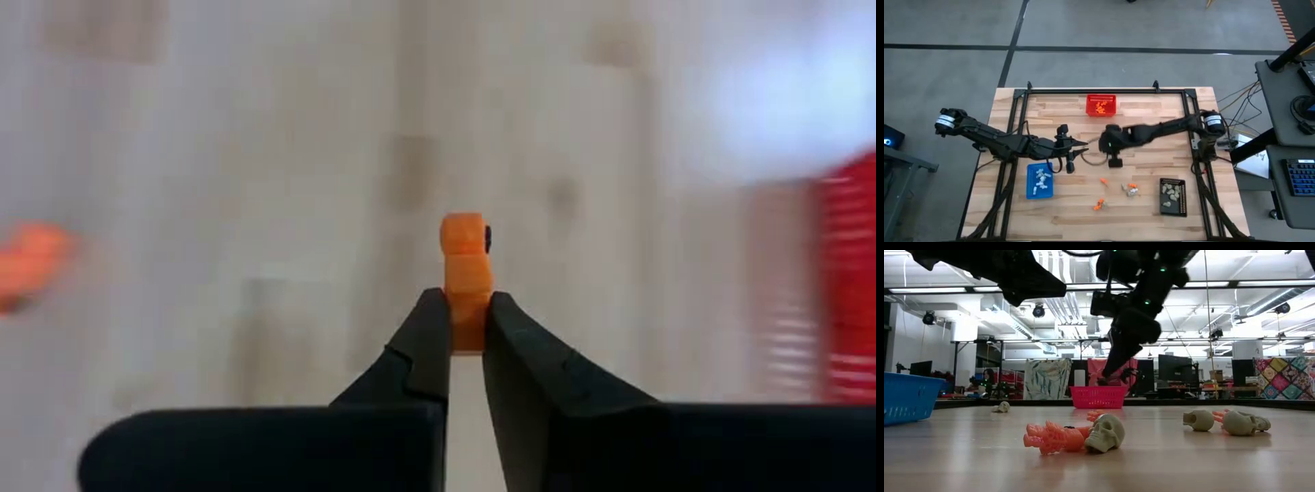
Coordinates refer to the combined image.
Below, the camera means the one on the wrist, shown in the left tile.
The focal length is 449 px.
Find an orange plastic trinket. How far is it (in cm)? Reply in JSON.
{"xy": [465, 266], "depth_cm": 10.5}
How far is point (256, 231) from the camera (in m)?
0.17
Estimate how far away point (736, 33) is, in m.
0.23
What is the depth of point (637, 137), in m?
0.21
